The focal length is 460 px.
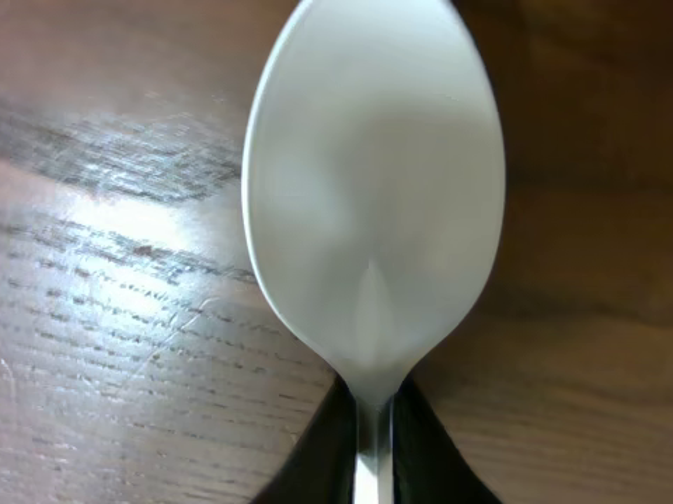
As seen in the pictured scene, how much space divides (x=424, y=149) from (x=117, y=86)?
1.83 inches

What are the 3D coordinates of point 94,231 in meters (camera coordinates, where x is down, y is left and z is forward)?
(-0.003, 0.041, 0.079)

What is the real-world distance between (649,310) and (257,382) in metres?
0.08

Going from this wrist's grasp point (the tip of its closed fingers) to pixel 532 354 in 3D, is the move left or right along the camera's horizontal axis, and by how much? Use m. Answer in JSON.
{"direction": "right", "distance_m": 0.033}

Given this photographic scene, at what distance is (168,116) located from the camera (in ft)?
0.23

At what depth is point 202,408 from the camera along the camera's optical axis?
0.10m

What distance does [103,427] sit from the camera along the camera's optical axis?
0.328 feet

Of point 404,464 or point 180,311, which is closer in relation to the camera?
point 404,464

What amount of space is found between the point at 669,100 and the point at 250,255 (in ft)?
0.24

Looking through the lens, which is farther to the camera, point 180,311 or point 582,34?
point 180,311

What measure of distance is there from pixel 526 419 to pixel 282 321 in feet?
0.19

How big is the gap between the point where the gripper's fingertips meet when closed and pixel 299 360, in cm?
1.9

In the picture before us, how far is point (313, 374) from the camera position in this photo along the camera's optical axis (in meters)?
0.09

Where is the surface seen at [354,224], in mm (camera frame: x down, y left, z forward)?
(-4, -3, 74)

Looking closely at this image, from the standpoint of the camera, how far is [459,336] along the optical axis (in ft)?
0.29

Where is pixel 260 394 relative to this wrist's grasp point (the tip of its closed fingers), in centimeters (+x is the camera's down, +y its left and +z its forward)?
(-0.5, 2.1, 0.0)

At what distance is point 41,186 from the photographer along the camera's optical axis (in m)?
0.08

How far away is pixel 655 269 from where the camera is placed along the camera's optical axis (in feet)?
0.26

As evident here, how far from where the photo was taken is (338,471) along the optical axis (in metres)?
0.06

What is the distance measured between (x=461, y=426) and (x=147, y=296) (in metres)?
0.07

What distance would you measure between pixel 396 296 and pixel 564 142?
0.122ft

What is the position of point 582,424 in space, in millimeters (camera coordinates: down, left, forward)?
(38, -55, 97)

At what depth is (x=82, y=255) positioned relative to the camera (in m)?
0.08

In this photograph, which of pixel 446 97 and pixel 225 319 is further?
pixel 225 319
